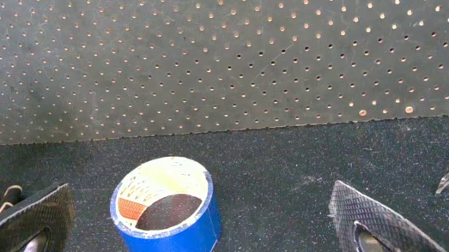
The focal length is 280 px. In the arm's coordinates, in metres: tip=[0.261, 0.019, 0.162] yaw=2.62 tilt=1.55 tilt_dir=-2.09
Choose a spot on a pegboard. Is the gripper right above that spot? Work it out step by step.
Pegboard: at (255, 45)
Where the gripper would land: below the picture
Error right in the picture ~ 0.052 m
Error up in the picture ~ 0.241 m
Picture right, in the arm's axes = (cos(yaw), sin(yaw)) = (cos(2.62), sin(2.62)) = (-0.867, 0.498)
Picture up, in the arm's axes = (-sin(yaw), cos(yaw)) = (-0.498, -0.867)
Move = error right * picture right + error up * picture up = 0.052 * (-0.867, 0.498) + 0.241 * (-0.498, -0.867) = (-0.165, -0.183) m
Target = tip + move = (0.261, 0.019) + (-0.165, -0.183) = (0.096, -0.164) m
Distance to move = sqrt((-0.165)**2 + (-0.183)**2) = 0.246 m
Lined up (within 0.02 m)? 0.246 >= 0.02, so no
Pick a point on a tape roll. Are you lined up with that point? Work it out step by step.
Tape roll: at (165, 206)
Where the gripper would land: below the picture
Error right in the picture ~ -0.067 m
Error up in the picture ~ 0.125 m
Picture right, in the arm's axes = (cos(yaw), sin(yaw)) = (cos(2.62), sin(2.62)) = (-0.867, 0.498)
Picture up, in the arm's axes = (-sin(yaw), cos(yaw)) = (-0.498, -0.867)
Move = error right * picture right + error up * picture up = -0.067 * (-0.867, 0.498) + 0.125 * (-0.498, -0.867) = (-0.004, -0.142) m
Target = tip + move = (0.261, 0.019) + (-0.004, -0.142) = (0.257, -0.123) m
Distance to move = sqrt((-0.004)**2 + (-0.142)**2) = 0.142 m
Lined up (within 0.02 m)? 0.142 >= 0.02, so no
